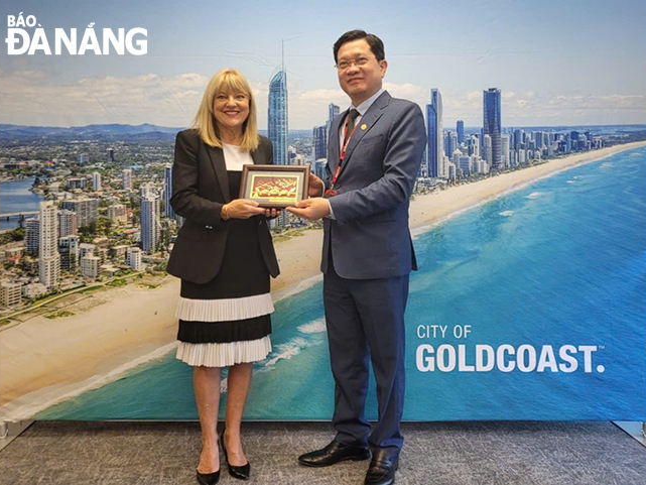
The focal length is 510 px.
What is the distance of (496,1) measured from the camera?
2.49 meters

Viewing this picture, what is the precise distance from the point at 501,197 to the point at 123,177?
1892mm

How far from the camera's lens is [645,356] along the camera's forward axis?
8.14 ft

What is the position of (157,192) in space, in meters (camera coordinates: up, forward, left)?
(0.25, 2.55, 0.83)

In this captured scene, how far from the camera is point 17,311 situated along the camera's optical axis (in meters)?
2.51

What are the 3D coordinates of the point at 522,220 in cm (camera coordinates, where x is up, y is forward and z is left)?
(11, 253, -99)

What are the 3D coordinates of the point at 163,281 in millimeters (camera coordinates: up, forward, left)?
(-195, 2539, 792)

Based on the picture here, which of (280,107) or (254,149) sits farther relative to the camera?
(280,107)

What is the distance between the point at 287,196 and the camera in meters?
1.93

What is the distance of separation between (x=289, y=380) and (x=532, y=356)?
47.3 inches

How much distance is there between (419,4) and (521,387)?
1.95 meters

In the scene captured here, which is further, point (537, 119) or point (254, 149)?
point (537, 119)

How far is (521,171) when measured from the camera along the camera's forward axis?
8.45ft

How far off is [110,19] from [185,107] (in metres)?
0.54

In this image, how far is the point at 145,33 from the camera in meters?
2.49

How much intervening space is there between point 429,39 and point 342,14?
0.45 metres

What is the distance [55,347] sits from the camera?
2509 millimetres

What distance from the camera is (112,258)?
253 cm

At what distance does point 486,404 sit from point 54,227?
2293mm

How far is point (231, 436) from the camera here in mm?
2103
